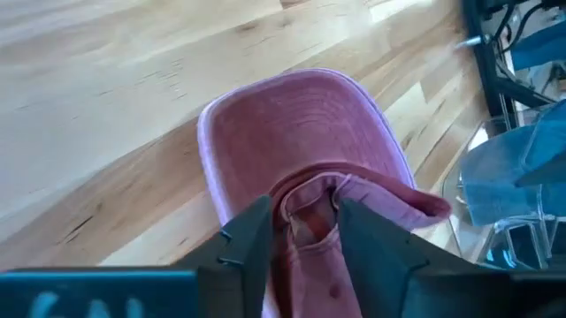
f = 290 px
What's the distance to the blue denim hat at pixel (519, 150) from the camera position?
Estimated at 39.0cm.

is the gripper right of the blue denim hat at pixel (519, 150)
no

